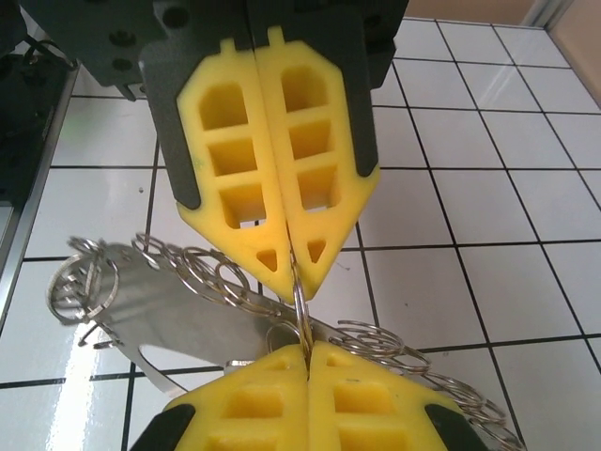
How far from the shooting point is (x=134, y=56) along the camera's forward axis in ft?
0.35

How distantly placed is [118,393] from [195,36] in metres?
0.27

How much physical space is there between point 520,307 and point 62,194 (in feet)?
1.47

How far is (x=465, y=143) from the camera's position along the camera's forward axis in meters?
0.45

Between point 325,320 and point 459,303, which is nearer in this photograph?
point 325,320

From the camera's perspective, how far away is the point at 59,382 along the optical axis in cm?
26.9

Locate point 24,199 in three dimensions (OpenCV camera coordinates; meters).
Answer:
(-0.252, -0.027, 0.336)

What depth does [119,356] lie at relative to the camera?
0.28 meters

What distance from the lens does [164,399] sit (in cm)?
27.3

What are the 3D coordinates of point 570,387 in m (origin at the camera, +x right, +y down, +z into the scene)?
(0.234, 0.137, 0.318)

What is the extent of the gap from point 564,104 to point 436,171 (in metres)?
0.27

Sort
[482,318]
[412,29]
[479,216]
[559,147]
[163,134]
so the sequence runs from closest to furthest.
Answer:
[163,134], [482,318], [479,216], [559,147], [412,29]

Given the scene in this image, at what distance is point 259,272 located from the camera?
3.68 inches

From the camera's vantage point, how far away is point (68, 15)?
89 mm

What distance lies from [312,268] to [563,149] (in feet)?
1.71

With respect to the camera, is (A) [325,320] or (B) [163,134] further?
(A) [325,320]

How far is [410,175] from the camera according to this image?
417 millimetres
